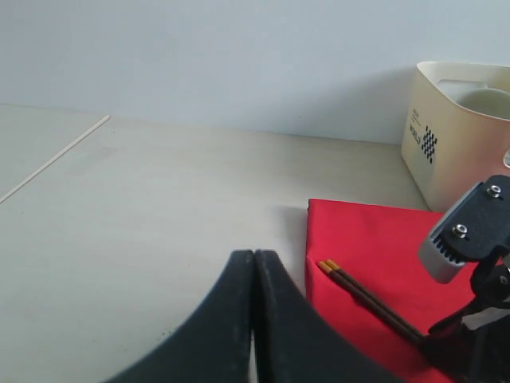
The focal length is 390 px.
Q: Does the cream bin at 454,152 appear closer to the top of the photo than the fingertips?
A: yes
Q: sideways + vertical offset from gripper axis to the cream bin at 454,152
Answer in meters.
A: 0.221 m to the right, 0.059 m down
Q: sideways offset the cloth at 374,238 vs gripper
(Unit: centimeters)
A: 12.7 cm to the right
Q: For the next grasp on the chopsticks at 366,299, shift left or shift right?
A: right
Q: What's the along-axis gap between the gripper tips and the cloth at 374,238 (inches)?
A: 10.6 in
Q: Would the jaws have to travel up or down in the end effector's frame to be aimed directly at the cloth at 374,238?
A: down
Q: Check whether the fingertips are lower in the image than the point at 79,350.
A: no
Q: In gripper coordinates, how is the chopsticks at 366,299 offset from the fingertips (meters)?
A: 0.098 m to the right, 0.154 m down, 0.187 m forward
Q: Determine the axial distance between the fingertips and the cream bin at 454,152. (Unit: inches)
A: 12.5 in
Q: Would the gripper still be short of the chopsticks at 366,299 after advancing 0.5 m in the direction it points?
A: no
